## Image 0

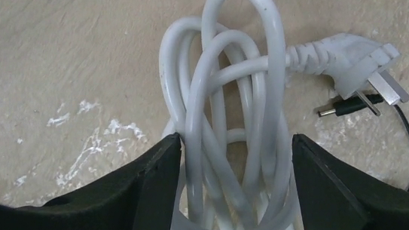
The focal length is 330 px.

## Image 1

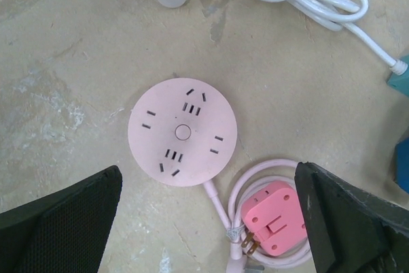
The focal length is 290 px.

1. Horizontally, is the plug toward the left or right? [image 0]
Right
